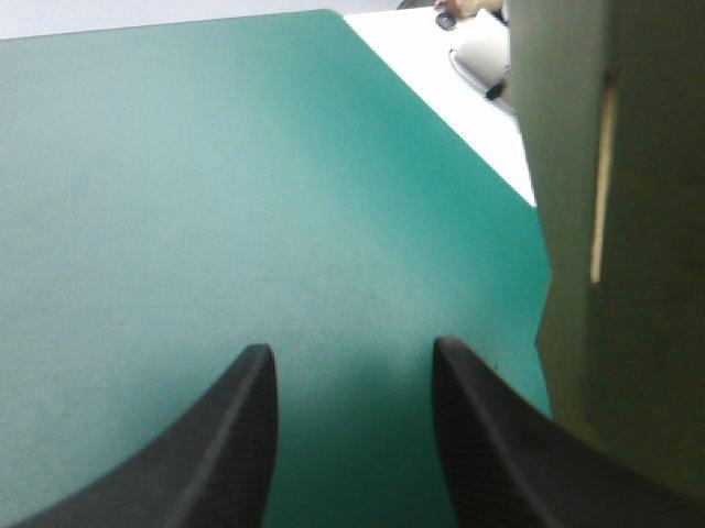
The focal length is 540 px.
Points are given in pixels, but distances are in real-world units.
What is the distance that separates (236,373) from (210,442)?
2.5 cm

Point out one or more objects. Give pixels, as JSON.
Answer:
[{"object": "board", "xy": [622, 220]}]

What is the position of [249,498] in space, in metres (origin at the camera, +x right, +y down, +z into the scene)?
(-0.017, 0.045, 0.094)

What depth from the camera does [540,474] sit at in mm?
68

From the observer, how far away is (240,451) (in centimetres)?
8.8

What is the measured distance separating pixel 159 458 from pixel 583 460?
5.8 centimetres

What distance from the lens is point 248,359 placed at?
4.33 inches

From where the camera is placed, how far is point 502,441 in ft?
0.251

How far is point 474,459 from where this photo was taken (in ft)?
0.287

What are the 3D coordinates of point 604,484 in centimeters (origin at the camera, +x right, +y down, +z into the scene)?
(3.0, 2.9, 6.5)

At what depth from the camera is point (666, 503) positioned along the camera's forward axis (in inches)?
2.37

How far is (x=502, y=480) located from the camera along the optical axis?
0.072 m

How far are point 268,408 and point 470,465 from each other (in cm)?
4.1

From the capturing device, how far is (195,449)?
0.256 feet

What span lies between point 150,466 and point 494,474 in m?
0.047
